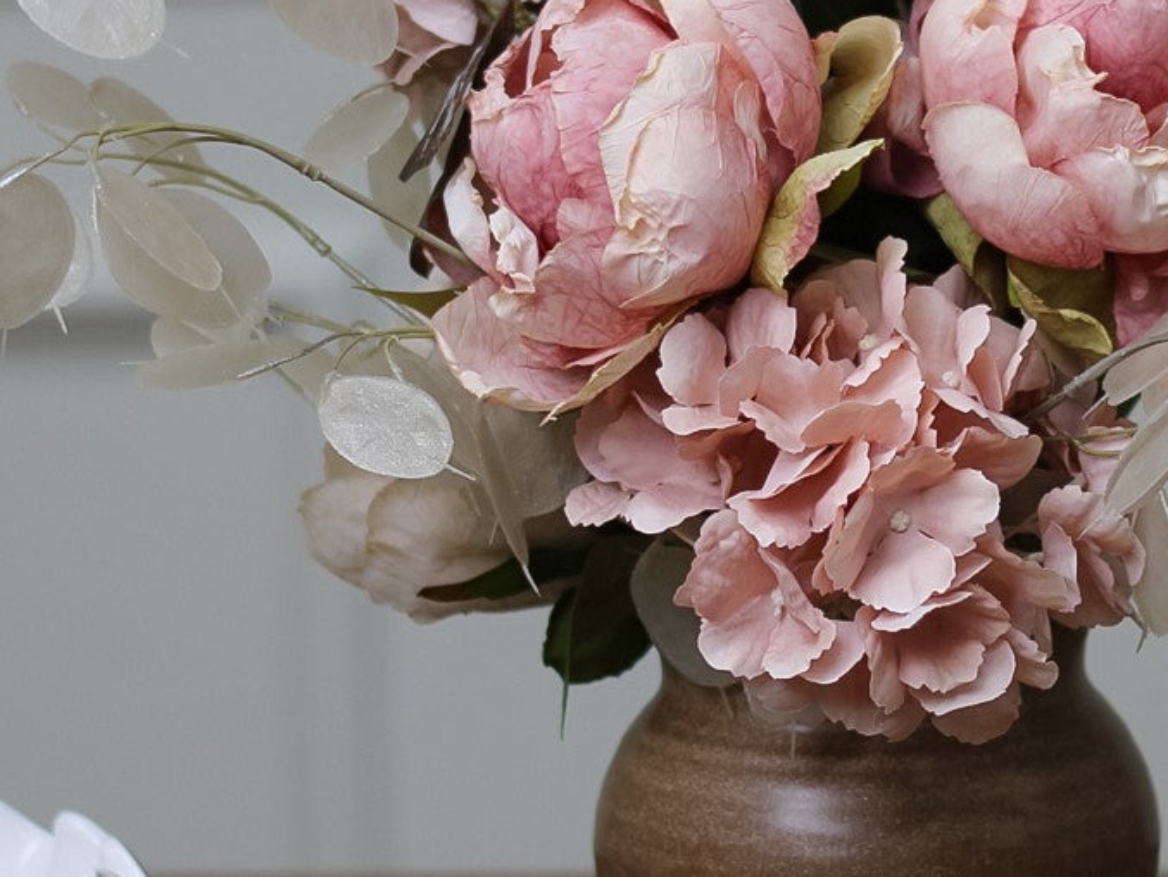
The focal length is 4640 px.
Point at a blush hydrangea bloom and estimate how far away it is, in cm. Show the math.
Position in the image: (861, 496)
Edge pixels: (656, 358), (1053, 662)
Span in pixels = √((1053 − 656)² + (662 − 358)²) = 500 px
Physical span ≈ 12.0 cm
Depth = focal length × physical span / span in pixels = 4640 × 12.0 / 500 = 111.4 cm
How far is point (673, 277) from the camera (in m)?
1.099
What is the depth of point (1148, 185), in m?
1.103
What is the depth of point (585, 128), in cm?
110.2
